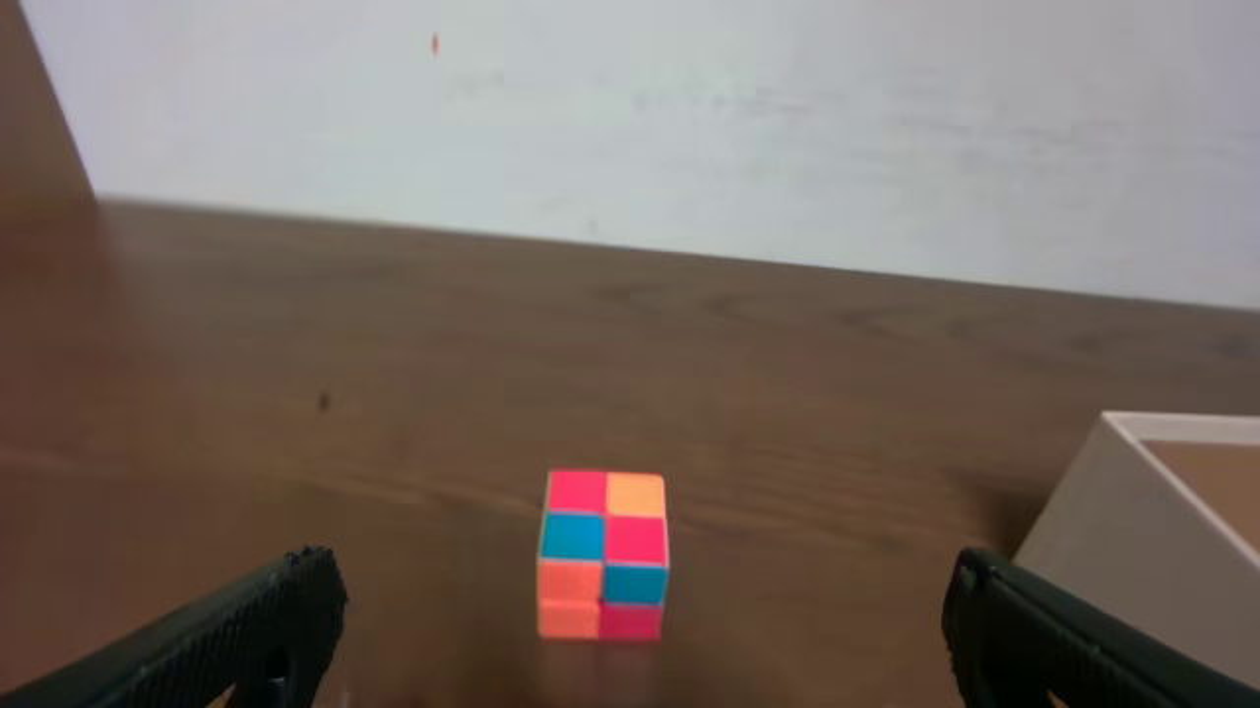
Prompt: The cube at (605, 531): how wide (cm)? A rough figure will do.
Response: About 5cm across.

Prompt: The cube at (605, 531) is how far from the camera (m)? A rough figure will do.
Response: Around 0.25m.

